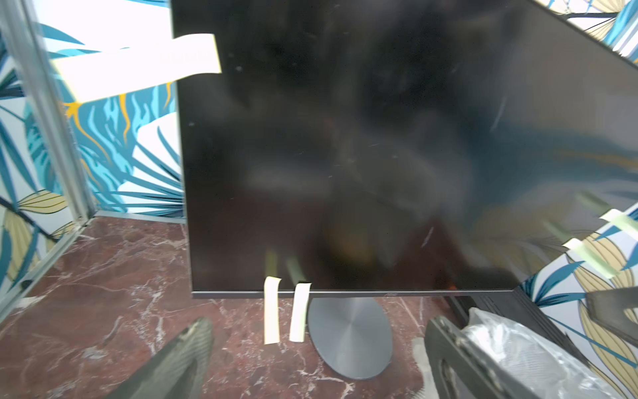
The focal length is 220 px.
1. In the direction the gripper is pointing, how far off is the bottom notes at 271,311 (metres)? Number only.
0.131
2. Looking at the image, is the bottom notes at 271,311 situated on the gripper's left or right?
left
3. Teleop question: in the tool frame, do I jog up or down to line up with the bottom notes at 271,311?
down
